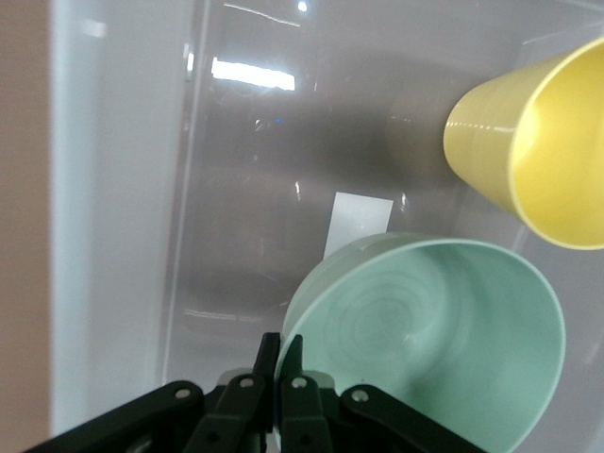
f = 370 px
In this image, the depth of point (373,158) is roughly 21.3 cm.
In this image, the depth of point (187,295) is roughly 23.3 cm.
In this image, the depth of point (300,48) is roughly 19.4 cm.
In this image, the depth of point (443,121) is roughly 21.0 cm.
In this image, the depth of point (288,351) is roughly 14.1 cm.
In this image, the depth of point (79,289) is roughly 22.7 cm.
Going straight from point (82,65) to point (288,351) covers 17.9 cm.
